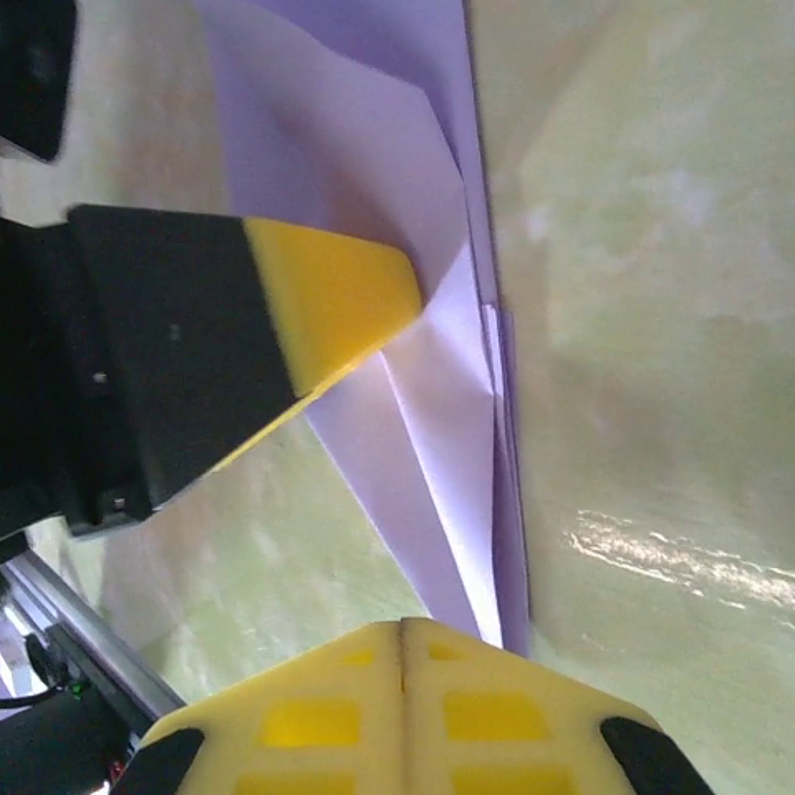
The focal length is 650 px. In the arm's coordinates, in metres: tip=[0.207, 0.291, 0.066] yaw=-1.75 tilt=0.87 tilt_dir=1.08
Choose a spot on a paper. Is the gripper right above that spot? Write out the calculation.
Paper: pixel (338, 144)
Spot straight below the gripper: (594, 546)
Offset right in the picture ≈ -0.070 m
Offset up in the picture ≈ 0.084 m
Picture right, in the arm's axes = (cos(yaw), sin(yaw)) = (cos(-1.75), sin(-1.75)) = (-0.178, -0.984)
Picture up, in the arm's axes = (-sin(yaw), cos(yaw)) = (0.984, -0.178)
Move = offset right × picture right + offset up × picture up = -0.070 × (-0.178, -0.984) + 0.084 × (0.984, -0.178) = (0.095, 0.054) m
Target = tip + move = (0.207, 0.291) + (0.095, 0.054) = (0.302, 0.345) m
Length of the move = √(0.095² + 0.054²) = 0.109 m
Lined up (within 0.02 m)? 0.109 ≥ 0.02, so no
